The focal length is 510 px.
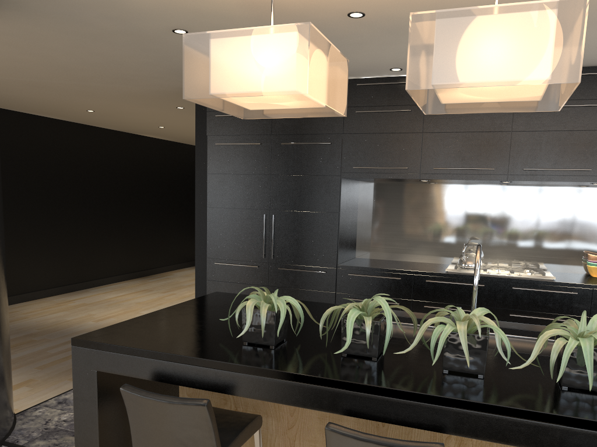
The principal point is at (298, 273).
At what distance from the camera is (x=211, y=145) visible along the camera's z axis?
520 cm

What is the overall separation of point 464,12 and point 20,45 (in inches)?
140

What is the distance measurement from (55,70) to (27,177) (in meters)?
3.32

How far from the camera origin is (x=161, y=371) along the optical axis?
1.94m

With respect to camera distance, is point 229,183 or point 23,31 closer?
point 23,31

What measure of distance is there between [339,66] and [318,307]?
1.23 meters

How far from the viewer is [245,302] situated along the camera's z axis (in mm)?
2041

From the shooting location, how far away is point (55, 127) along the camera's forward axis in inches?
310

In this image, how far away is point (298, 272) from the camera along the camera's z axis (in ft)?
16.5

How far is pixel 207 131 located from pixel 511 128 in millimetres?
2841

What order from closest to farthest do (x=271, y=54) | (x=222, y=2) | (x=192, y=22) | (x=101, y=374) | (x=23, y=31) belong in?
1. (x=271, y=54)
2. (x=101, y=374)
3. (x=222, y=2)
4. (x=192, y=22)
5. (x=23, y=31)

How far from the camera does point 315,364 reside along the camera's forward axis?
6.05 feet

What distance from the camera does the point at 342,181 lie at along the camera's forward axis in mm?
4821

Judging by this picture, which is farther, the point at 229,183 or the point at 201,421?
the point at 229,183

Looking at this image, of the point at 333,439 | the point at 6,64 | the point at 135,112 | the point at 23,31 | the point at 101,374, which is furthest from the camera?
the point at 135,112

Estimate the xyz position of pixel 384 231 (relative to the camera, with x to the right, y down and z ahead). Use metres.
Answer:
(0.90, -0.43, 5.39)

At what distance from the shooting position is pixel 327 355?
1.95 meters

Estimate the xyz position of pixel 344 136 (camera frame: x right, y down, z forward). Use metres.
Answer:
(0.42, -1.25, 4.71)

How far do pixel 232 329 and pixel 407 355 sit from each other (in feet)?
2.56

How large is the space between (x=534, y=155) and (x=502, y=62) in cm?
282

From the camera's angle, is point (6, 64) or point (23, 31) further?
point (6, 64)

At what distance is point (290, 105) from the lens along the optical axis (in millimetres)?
2342

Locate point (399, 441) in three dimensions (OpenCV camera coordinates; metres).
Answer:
(0.30, 0.50, 1.53)
